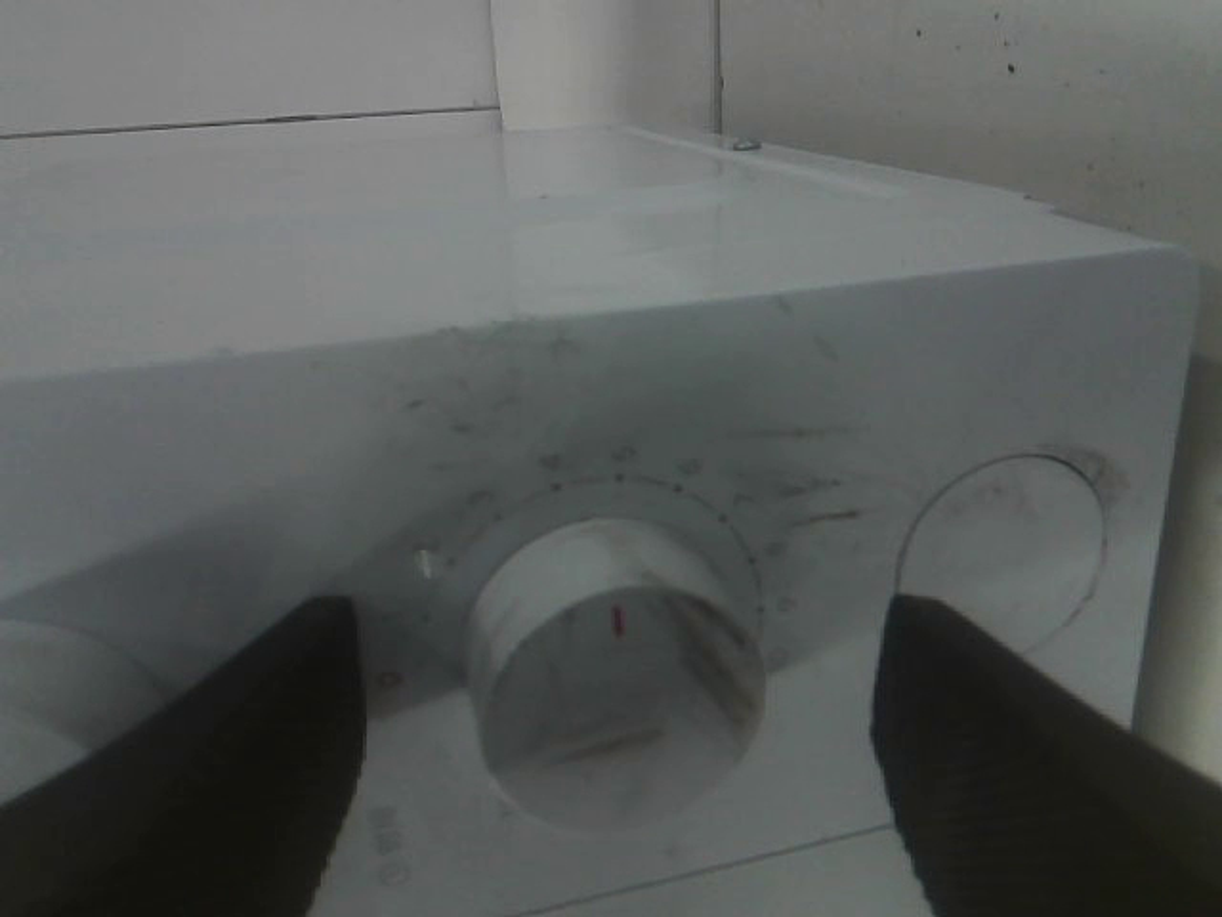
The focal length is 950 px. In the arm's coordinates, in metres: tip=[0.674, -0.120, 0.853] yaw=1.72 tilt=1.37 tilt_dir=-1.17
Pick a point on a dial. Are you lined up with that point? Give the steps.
Dial: pixel (615, 673)
Spot straight below the gripper: (612, 670)
Error right in the image ≈ 0.004 m
Error up in the image ≈ 0.004 m
Image right, in the arm's axes = (cos(yaw), sin(yaw)) = (cos(1.72), sin(1.72)) = (-0.149, 0.989)
Image up, in the arm's axes = (-sin(yaw), cos(yaw)) = (-0.989, -0.149)
Move = error right · image right + error up · image up = 0.004 · (-0.149, 0.989) + 0.004 · (-0.989, -0.149) = (-0.005, 0.003) m
Goal = tip + move = (0.674, -0.120) + (-0.005, 0.003) = (0.669, -0.117) m
Distance to move = √((-0.005)² + 0.003²) = 0.006 m
Lined up (within 0.02 m)? 0.006 < 0.02, so yes
